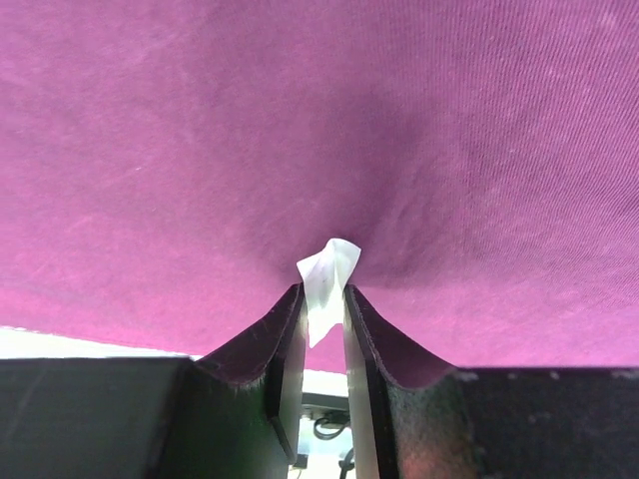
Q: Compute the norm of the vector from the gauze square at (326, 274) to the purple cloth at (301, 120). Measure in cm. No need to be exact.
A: 6 centimetres
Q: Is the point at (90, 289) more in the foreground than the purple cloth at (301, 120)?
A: no
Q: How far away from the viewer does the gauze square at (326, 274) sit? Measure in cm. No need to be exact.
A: 14 centimetres
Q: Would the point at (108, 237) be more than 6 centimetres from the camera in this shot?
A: yes
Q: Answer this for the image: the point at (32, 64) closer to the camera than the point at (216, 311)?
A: yes
